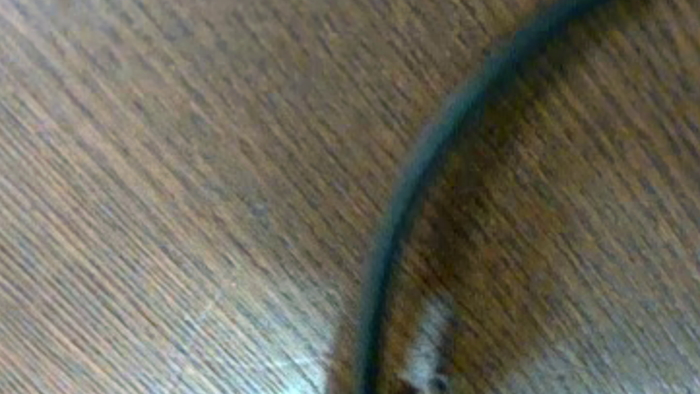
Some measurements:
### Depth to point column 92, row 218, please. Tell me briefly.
The distance from the camera to point column 92, row 218 is 9.3 cm.

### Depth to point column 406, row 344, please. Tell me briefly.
The distance from the camera to point column 406, row 344 is 9.0 cm.

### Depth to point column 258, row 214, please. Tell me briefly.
The distance from the camera to point column 258, row 214 is 8.8 cm.

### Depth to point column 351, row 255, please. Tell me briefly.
The distance from the camera to point column 351, row 255 is 8.8 cm.

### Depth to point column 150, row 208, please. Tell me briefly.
The distance from the camera to point column 150, row 208 is 9.1 cm.

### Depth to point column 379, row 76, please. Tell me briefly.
The distance from the camera to point column 379, row 76 is 8.0 cm.

